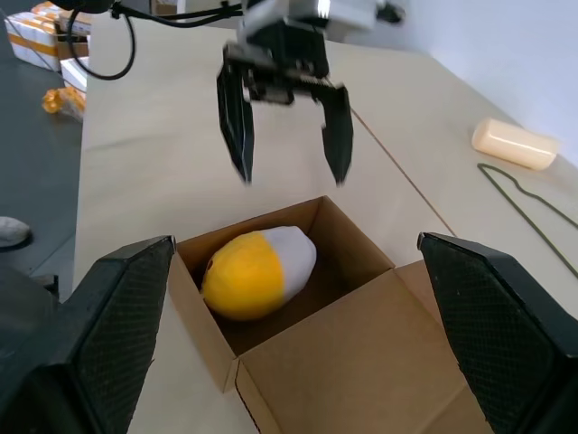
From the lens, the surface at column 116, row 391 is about 0.066 m away.
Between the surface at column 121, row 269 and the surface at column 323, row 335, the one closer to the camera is the surface at column 121, row 269.
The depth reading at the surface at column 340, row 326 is 0.207 m.
